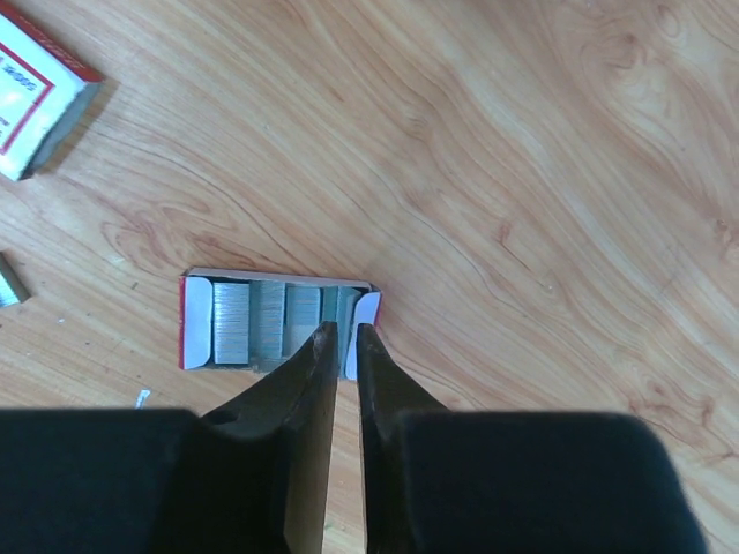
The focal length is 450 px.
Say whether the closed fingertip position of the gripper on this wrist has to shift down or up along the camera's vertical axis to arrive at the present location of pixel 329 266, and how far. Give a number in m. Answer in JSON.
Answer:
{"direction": "up", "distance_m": 0.023}

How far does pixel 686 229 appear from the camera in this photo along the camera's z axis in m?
0.190

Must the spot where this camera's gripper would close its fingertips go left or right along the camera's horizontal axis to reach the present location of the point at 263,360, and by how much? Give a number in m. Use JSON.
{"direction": "left", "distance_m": 0.034}

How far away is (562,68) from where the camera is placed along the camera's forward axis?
159 millimetres

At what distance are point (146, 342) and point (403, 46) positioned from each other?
0.143 m

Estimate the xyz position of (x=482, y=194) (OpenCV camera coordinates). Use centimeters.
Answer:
(4.4, -3.0, 17.1)

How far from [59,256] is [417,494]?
0.169 meters

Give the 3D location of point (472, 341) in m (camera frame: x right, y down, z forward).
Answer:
(0.046, 0.029, 0.195)

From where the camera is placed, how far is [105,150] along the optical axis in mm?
146

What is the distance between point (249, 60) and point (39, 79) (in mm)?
59

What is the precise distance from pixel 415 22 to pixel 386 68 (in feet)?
0.056

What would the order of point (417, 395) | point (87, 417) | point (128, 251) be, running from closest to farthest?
point (87, 417)
point (417, 395)
point (128, 251)

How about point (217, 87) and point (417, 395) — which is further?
point (217, 87)

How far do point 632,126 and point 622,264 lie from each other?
0.058 m

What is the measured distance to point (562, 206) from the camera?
0.584 feet

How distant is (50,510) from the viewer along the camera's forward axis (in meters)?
0.029

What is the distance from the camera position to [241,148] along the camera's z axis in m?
0.152

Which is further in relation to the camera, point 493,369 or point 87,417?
point 493,369

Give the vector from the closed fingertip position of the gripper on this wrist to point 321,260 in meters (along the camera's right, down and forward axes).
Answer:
(-0.010, -0.025, 0.022)

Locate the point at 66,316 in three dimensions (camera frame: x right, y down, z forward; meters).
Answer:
(-0.111, 0.016, 0.164)

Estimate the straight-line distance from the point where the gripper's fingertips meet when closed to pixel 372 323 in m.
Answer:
0.030

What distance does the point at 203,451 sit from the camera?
0.034 m

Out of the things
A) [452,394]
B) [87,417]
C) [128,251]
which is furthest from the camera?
[452,394]

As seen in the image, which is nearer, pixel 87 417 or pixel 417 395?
pixel 87 417

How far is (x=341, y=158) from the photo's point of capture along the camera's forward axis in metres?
0.159

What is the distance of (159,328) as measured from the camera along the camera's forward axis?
171 mm

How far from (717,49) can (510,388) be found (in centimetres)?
15.6
